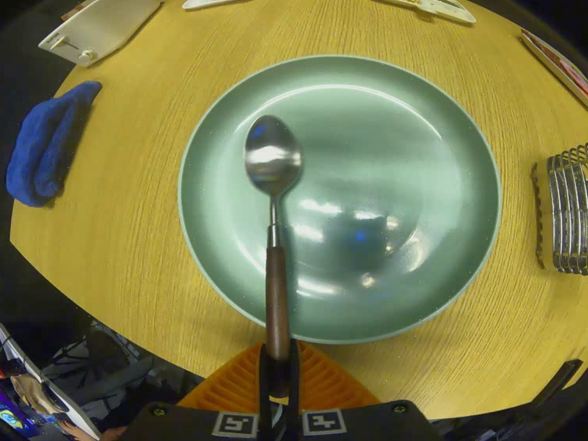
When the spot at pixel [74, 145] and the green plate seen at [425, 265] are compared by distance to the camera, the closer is the green plate seen at [425, 265].
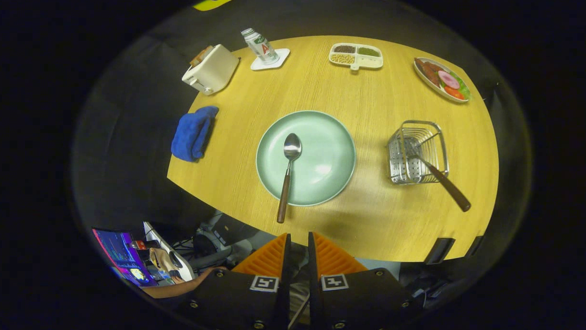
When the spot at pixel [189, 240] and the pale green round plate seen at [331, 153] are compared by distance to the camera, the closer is the pale green round plate seen at [331, 153].
